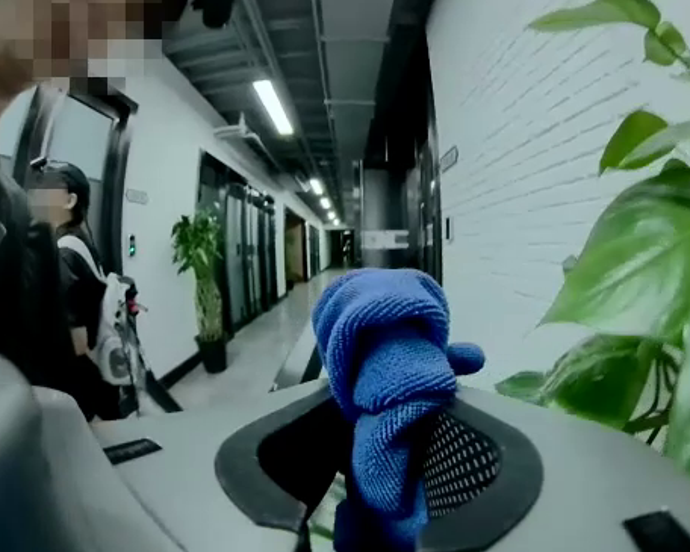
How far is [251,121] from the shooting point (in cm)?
328.9

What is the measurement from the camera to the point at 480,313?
3.738 feet

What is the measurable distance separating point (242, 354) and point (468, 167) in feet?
11.45

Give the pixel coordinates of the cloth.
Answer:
(385, 345)

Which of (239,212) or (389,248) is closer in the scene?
(389,248)

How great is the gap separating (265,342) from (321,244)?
261.3 cm

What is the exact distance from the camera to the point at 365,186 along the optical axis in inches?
131.88

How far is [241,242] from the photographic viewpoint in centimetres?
439.8

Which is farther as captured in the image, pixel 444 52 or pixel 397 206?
pixel 397 206

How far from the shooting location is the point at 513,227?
2.642 feet

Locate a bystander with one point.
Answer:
(64, 271)

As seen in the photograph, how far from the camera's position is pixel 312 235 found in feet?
17.81

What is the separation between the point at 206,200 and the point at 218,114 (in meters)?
1.35

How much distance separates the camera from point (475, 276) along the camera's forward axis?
3.822 ft

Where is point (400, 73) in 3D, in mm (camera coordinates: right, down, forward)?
(555, -2385, 2088)

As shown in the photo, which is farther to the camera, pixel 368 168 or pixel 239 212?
pixel 239 212

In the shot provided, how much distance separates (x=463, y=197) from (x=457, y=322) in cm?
83.8

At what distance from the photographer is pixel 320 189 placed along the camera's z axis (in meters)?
5.26

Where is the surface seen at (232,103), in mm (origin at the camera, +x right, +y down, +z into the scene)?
(-1730, -2434, 2761)
